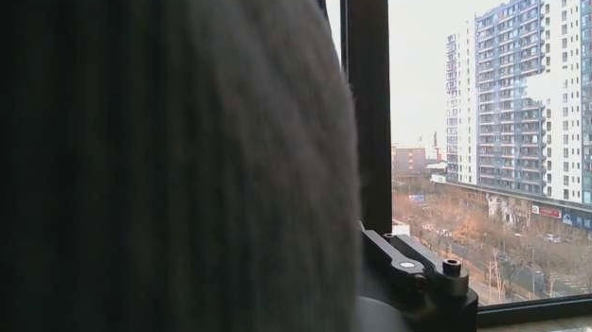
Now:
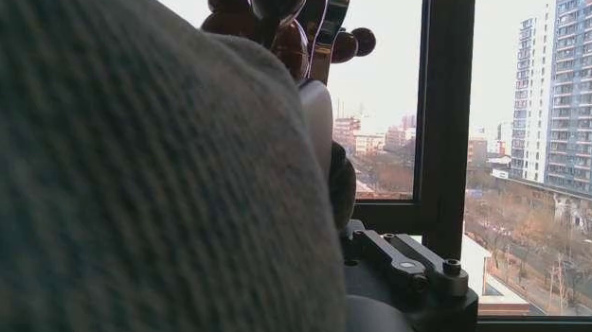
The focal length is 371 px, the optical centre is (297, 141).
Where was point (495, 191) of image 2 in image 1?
[435, 195]
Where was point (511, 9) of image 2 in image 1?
[435, 25]
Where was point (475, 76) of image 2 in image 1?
[407, 87]
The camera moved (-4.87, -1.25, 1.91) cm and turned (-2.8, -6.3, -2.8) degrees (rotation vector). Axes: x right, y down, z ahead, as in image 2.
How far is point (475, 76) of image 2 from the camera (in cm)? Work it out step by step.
In image 1: (407, 87)
Lens distortion: small
Corrected for the turn = (407, 87) rotated by (2.8, 6.3, 2.8) degrees = (457, 72)
Parallax in x = 457 - 475 = -18 px
Pixels from centre = 457 - 297 = 160 px
Depth = (focal length * move right - pixels from centre * move ahead) / parallax = (371 * (-4.87) - 160 * 1.91) / (-18) = (-1806.77 - 305.6) / (-18) = -2112.37 / (-18) = 117.4 cm
